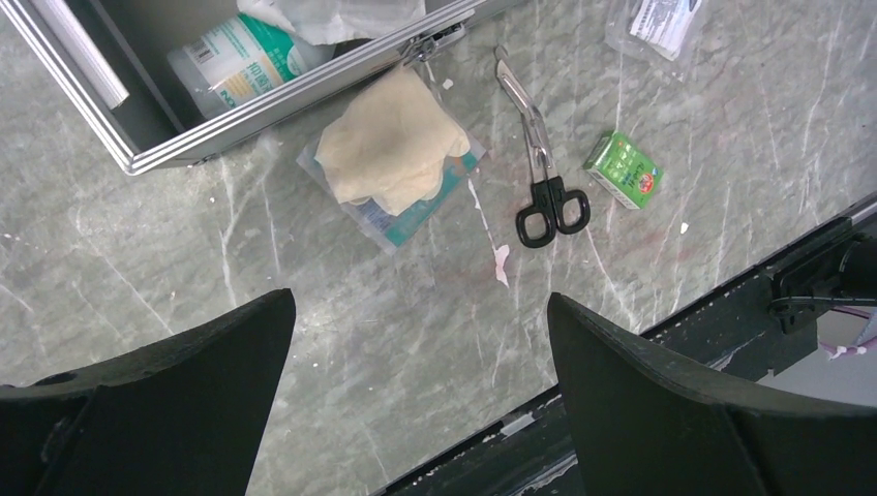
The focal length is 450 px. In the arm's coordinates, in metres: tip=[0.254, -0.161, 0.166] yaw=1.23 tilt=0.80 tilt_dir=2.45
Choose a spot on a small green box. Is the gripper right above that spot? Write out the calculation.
Small green box: at (620, 165)
Going straight down, the gripper lands at: (349, 243)
Offset right in the picture ~ 0.195 m
Offset up in the picture ~ 0.054 m
Picture right, in the arm's axes = (cos(yaw), sin(yaw)) = (cos(1.23), sin(1.23)) = (0.334, 0.942)
Picture up, in the arm's axes = (-sin(yaw), cos(yaw)) = (-0.942, 0.334)
Move = offset right * picture right + offset up * picture up = 0.195 * (0.334, 0.942) + 0.054 * (-0.942, 0.334) = (0.014, 0.202) m
Goal = tip + move = (0.254, -0.161) + (0.014, 0.202) = (0.268, 0.041) m
Length of the move = sqrt(0.014**2 + 0.202**2) = 0.202 m
Lined up (within 0.02 m)? 0.202 >= 0.02, so no
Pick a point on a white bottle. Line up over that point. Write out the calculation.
White bottle: at (247, 56)
Going straight down, the gripper lands at: (349, 243)
Offset right in the picture ~ -0.054 m
Offset up in the picture ~ 0.100 m
Picture right, in the arm's axes = (cos(yaw), sin(yaw)) = (cos(1.23), sin(1.23)) = (0.334, 0.942)
Picture up, in the arm's axes = (-sin(yaw), cos(yaw)) = (-0.942, 0.334)
Move = offset right * picture right + offset up * picture up = -0.054 * (0.334, 0.942) + 0.100 * (-0.942, 0.334) = (-0.112, -0.017) m
Goal = tip + move = (0.254, -0.161) + (-0.112, -0.017) = (0.142, -0.178) m
Length of the move = sqrt((-0.112)**2 + (-0.017)**2) = 0.113 m
Lined up before moving (within 0.02 m)? 0.113 >= 0.02, so no
